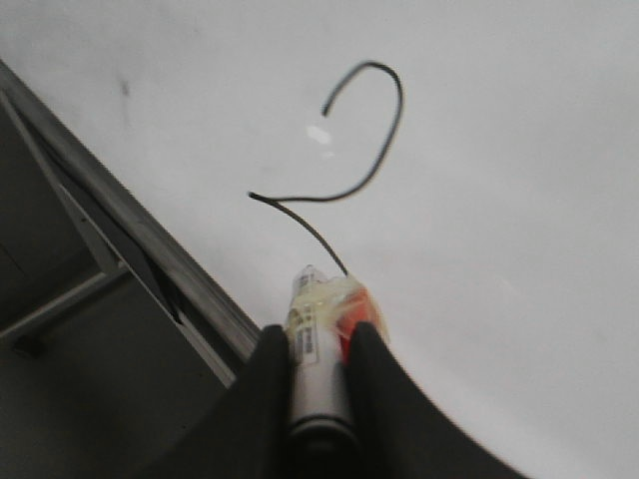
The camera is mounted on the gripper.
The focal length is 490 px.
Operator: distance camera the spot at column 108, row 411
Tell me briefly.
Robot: The spot at column 108, row 411 sits 114.5 centimetres from the camera.
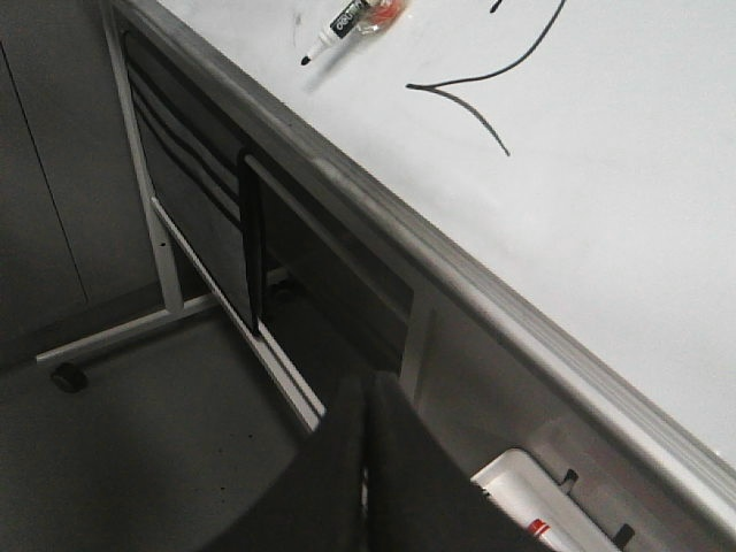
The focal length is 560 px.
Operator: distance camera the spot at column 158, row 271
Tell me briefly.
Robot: The spot at column 158, row 271 sits 126.7 centimetres from the camera.
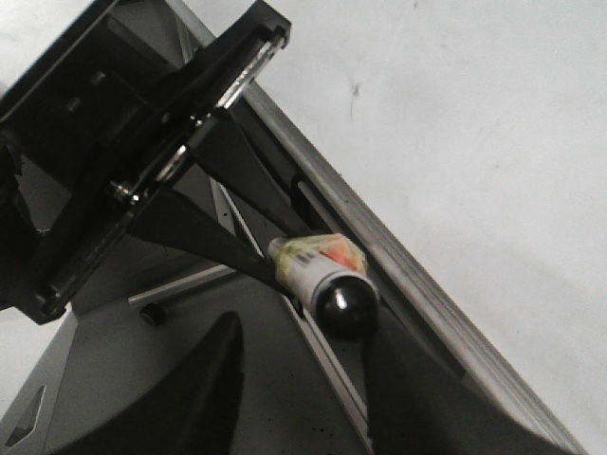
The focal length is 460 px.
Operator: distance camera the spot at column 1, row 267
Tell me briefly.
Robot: The spot at column 1, row 267 sits 17.7 centimetres from the camera.
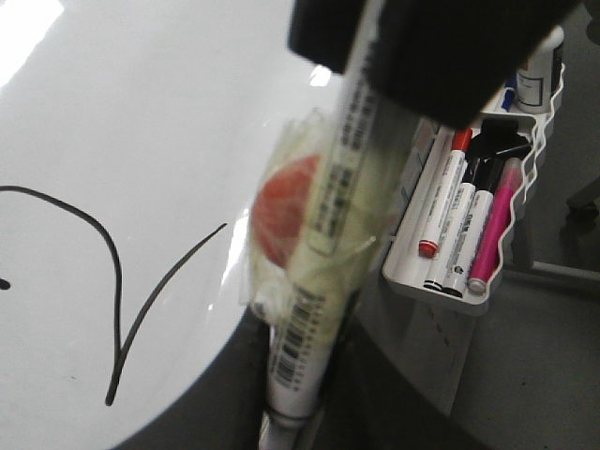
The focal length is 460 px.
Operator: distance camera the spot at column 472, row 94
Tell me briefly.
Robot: The spot at column 472, row 94 sits 6.8 centimetres from the camera.
